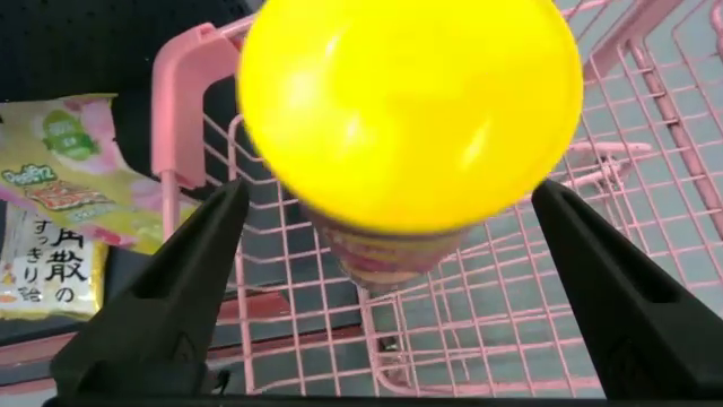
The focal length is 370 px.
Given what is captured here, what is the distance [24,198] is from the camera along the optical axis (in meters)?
0.30

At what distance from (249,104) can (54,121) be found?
24.1cm

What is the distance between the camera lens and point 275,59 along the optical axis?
0.08 metres

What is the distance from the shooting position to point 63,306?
1.321 feet

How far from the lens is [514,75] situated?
72 mm

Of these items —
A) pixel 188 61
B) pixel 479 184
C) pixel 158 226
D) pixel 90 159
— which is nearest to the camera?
pixel 479 184

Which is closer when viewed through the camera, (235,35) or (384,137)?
(384,137)

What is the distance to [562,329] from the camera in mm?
762

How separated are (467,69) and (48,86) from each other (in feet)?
1.86

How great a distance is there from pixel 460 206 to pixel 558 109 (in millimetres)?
28

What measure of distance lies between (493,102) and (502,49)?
0.01 metres

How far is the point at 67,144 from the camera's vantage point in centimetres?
24.5

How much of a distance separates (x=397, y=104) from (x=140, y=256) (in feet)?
1.44

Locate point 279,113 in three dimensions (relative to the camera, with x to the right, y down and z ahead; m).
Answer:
(-0.016, -0.018, 0.074)

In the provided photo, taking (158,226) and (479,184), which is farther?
(158,226)

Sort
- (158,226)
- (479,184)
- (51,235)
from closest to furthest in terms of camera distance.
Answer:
(479,184)
(158,226)
(51,235)

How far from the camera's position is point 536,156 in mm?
71

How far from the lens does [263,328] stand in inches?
30.75

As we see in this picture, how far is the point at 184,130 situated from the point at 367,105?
0.525 ft

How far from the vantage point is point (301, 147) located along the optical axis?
7.2 centimetres

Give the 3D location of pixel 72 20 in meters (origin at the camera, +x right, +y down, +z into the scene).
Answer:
(-0.322, -0.208, 0.414)

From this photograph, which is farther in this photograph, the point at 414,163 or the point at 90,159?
the point at 90,159

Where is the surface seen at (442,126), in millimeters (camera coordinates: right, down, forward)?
(15, -15, 71)
